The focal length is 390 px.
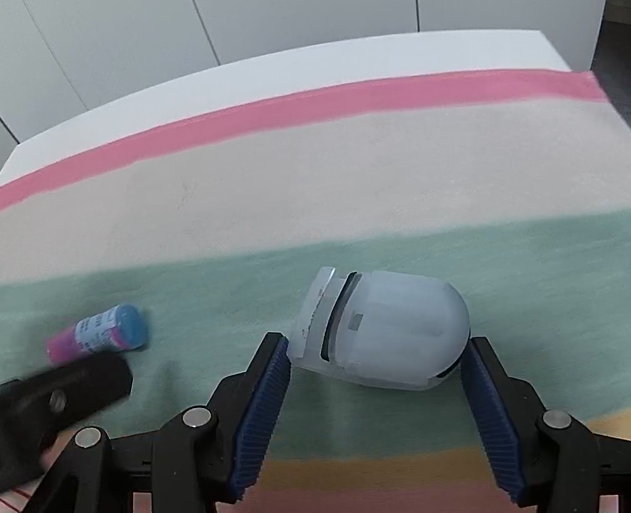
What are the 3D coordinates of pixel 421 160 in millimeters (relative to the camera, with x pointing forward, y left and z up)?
(172, -49, 45)

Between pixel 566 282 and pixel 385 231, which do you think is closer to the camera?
pixel 566 282

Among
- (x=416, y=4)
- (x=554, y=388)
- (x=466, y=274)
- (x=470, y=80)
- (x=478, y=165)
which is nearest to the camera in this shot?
(x=554, y=388)

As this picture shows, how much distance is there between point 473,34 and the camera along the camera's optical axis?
225 mm

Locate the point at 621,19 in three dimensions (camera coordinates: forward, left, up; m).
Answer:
(0.929, -1.164, 0.946)

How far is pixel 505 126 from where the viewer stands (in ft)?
0.563

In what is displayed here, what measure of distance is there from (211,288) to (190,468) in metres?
0.105

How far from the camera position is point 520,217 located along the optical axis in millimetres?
144

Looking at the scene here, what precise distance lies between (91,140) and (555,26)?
902 millimetres

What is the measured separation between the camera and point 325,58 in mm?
242

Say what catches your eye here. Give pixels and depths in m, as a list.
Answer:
- counter (313, 75): 0.232 m

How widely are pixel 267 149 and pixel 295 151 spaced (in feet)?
0.055

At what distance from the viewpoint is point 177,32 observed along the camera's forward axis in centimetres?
75.9

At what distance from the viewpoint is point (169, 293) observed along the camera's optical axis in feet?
0.548

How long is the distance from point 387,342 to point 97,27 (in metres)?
1.040

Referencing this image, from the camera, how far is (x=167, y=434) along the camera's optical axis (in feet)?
0.237

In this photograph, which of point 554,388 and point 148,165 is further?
point 148,165

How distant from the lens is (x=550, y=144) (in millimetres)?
159
